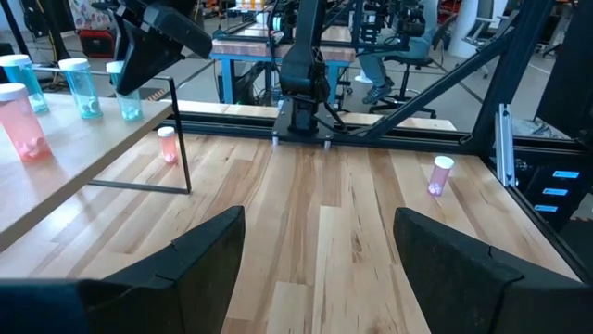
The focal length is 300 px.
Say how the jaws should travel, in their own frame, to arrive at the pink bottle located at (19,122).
Shift 9.7 inches left, 0.3 inches up and 6.0 inches forward.
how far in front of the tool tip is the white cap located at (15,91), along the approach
Close to 6.0 inches.
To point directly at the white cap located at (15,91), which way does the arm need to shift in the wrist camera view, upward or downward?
Up from the camera's view.
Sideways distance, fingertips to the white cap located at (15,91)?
9.5 inches left to line up with the white cap located at (15,91).
